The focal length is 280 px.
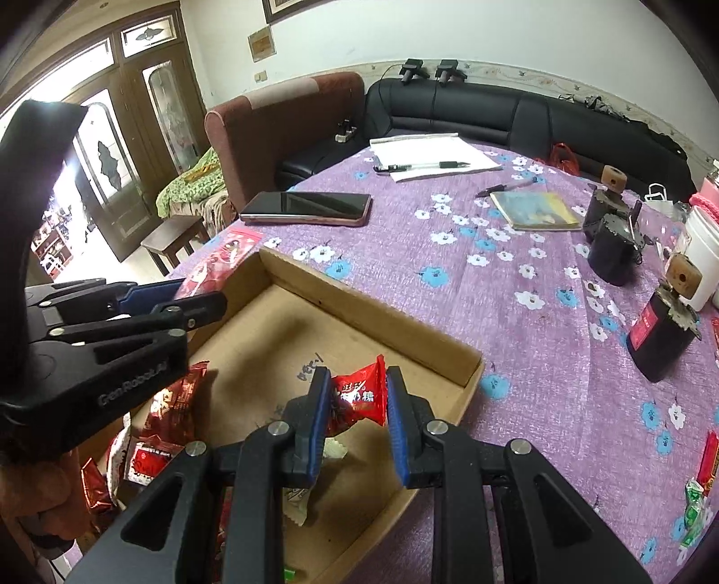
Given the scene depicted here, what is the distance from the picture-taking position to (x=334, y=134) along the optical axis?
132.4cm

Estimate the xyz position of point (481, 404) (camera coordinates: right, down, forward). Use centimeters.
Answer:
(7.8, 6.4, 15.3)

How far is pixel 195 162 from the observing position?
246.5cm

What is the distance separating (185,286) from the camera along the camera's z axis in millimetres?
149

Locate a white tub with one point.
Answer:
[706, 252]

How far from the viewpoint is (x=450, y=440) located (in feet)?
0.220

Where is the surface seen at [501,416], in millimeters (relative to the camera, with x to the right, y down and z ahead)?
(89, 71, 145)

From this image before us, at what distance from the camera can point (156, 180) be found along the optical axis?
2.144 metres

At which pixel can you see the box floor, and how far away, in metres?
(279, 333), 0.210 metres

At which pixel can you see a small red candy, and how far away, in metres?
(360, 395), 0.105 metres

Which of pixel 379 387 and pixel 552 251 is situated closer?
pixel 379 387

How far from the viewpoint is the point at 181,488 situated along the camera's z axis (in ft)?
0.157

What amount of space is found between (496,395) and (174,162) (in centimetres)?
335.2

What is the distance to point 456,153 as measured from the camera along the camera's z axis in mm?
410

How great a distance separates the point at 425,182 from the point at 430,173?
2.7 cm

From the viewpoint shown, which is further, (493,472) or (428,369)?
(428,369)

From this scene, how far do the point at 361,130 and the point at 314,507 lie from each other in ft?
5.221

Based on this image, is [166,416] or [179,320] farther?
[166,416]

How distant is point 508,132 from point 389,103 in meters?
0.619

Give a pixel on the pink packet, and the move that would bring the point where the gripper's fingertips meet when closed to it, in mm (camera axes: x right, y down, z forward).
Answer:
(220, 265), offset (-85, -59, 25)

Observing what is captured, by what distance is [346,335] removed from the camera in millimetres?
200
